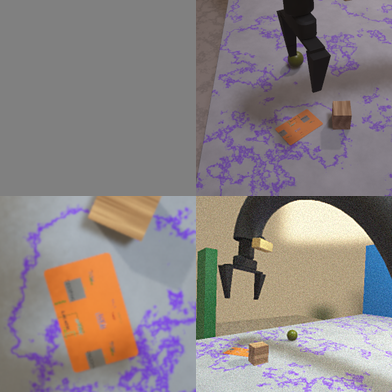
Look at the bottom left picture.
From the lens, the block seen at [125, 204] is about 23.1 cm away.
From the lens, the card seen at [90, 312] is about 29.1 cm away.
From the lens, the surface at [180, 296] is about 28.8 cm away.
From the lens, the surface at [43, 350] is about 30.0 cm away.
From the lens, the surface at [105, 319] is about 29.2 cm away.
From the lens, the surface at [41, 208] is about 27.6 cm away.
